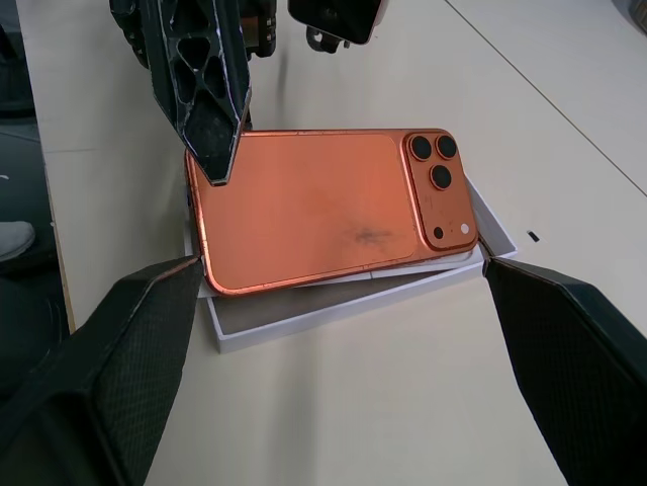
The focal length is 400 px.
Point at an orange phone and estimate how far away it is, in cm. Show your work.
Pixel: (317, 205)
Edges: (317, 130), (346, 274)
Apparent size = √((346 − 317)² + (274 − 130)²) = 147 px
True size ≈ 7.6 cm
Depth = focal length × true size / apparent size = 400 × 7.6 / 147 = 20.7 cm
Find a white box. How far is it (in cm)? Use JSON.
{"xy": [259, 318], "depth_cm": 21.3}
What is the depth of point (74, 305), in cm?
20.4
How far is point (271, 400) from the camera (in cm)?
19.6
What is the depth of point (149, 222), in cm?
23.8
